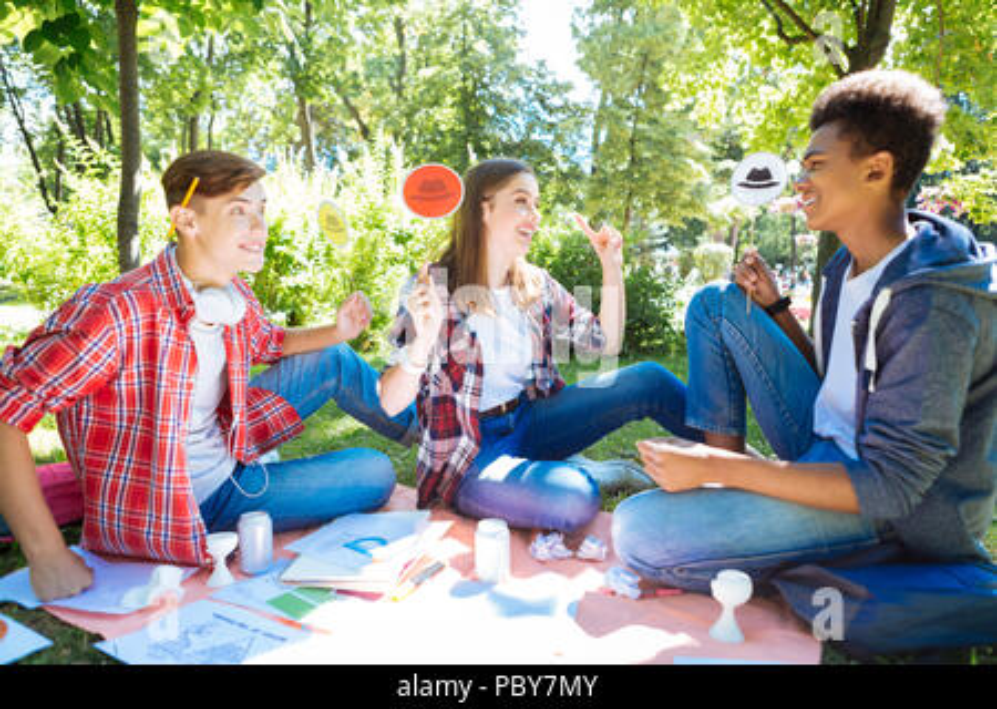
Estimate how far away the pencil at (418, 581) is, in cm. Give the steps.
Edge pixels: (390, 599), (442, 561)
Actual size parallel to the image plane ≈ 22.5 cm
Size in pixels = sqrt((442 - 390)^2 + (599 - 561)^2) = 64 px
Focal length ≈ 650 px
Distance = focal length * actual size / size in pixels = 650 * 22.5 / 64 = 228.5 cm
